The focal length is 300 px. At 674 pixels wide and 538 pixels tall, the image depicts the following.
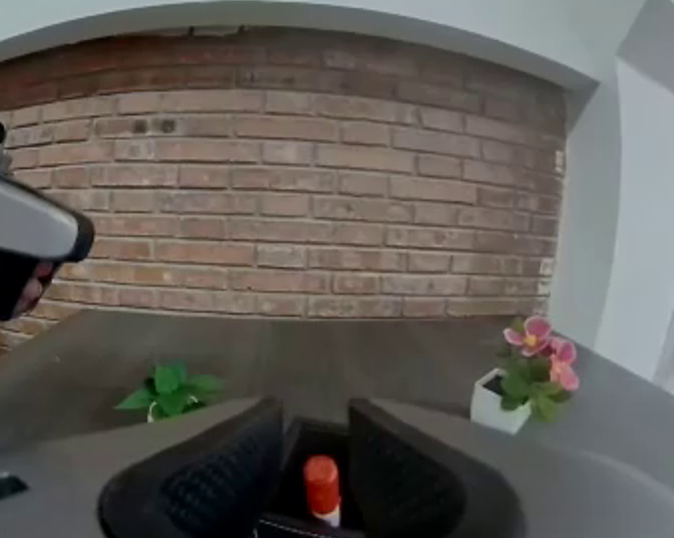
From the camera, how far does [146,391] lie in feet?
0.907

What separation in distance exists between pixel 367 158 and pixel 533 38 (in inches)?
19.42

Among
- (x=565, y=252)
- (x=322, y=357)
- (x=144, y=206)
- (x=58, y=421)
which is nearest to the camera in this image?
(x=58, y=421)

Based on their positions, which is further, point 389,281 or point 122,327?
point 389,281

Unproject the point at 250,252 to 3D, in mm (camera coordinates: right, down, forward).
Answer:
(-197, -38, 667)

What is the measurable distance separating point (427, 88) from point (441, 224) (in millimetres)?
331

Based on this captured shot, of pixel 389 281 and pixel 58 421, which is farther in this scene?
pixel 389 281

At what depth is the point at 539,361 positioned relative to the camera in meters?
0.293

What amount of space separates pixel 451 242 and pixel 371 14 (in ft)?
1.775

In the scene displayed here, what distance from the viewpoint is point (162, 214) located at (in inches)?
24.41

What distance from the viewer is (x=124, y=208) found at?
60.3 cm

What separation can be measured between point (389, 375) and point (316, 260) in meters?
0.312

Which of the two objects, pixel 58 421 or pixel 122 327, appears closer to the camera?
pixel 58 421

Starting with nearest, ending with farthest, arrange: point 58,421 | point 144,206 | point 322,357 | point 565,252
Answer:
point 58,421, point 322,357, point 144,206, point 565,252

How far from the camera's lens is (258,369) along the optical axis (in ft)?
1.579

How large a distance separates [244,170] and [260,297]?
29.7cm

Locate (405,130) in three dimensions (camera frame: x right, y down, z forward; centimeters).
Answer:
(16.5, -32.2, 66.0)

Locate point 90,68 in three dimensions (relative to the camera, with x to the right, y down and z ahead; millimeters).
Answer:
(-600, -495, 513)

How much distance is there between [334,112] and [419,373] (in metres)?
0.567

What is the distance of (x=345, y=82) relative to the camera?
61.9 cm

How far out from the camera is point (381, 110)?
0.643 m

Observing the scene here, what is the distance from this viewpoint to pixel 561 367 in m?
0.286

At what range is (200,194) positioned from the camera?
0.625 metres
